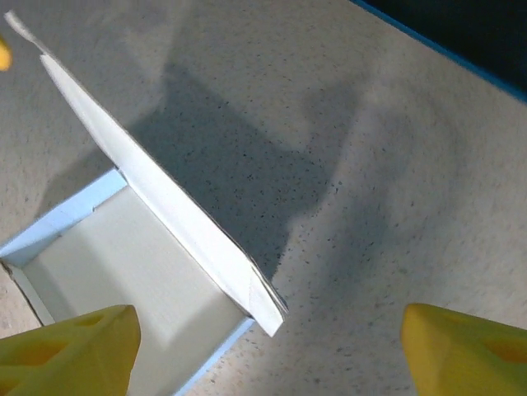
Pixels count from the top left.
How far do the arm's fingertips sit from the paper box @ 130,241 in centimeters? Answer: ~26.5 cm
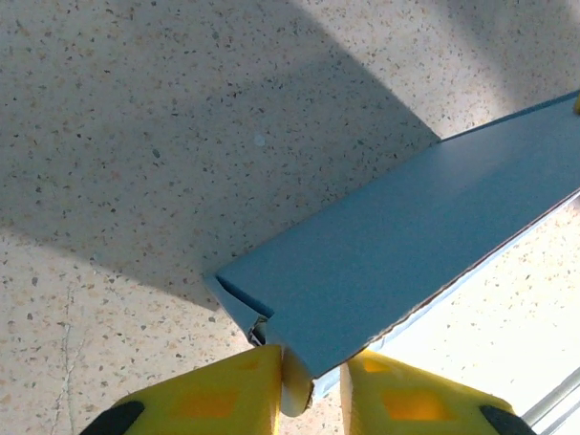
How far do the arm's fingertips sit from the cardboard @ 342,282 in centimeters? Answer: ~2.3 cm
